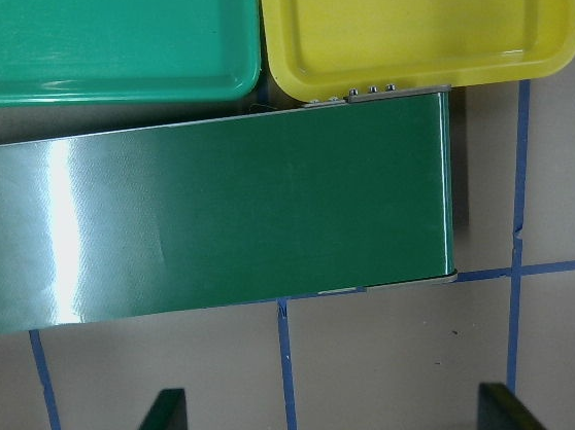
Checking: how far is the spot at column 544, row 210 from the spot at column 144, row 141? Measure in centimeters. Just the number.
37.5

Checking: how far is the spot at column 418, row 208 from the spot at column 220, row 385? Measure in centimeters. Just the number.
27.7

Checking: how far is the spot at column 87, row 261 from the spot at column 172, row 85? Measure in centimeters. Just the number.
16.1

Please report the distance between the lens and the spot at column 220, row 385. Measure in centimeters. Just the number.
49.3

